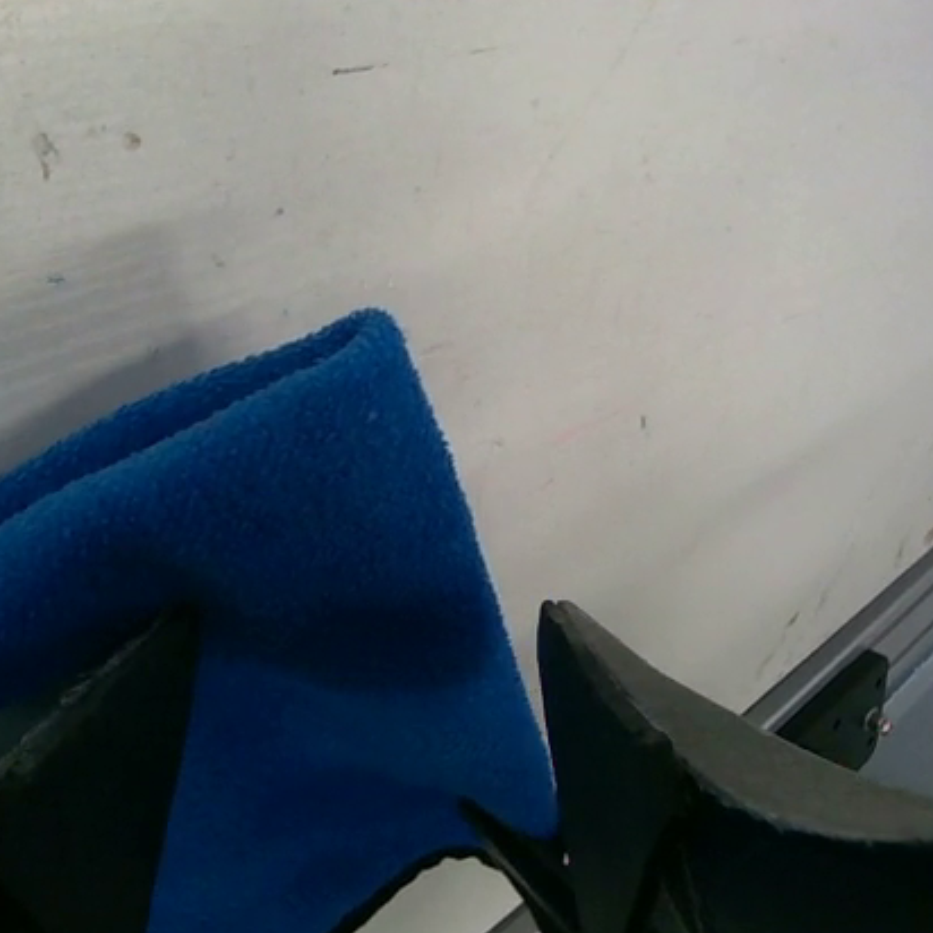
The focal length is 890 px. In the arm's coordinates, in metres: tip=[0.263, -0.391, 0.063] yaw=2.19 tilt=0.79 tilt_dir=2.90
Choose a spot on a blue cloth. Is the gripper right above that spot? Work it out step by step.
Blue cloth: at (279, 494)
Going straight down, the gripper lands at: (366, 611)
Gap right in the image ~ -0.015 m
Gap up in the image ~ 0.024 m
Image right, in the arm's axes = (cos(yaw), sin(yaw)) = (cos(2.19), sin(2.19)) = (-0.580, 0.814)
Image up, in the arm's axes = (-sin(yaw), cos(yaw)) = (-0.814, -0.580)
Move = gap right * image right + gap up * image up = -0.015 * (-0.580, 0.814) + 0.024 * (-0.814, -0.580) = (-0.011, -0.026) m
Goal = tip + move = (0.263, -0.391) + (-0.011, -0.026) = (0.252, -0.417) m
Distance to move = sqrt((-0.011)**2 + (-0.026)**2) = 0.028 m
Lined up (within 0.02 m)? 0.028 >= 0.02, so no
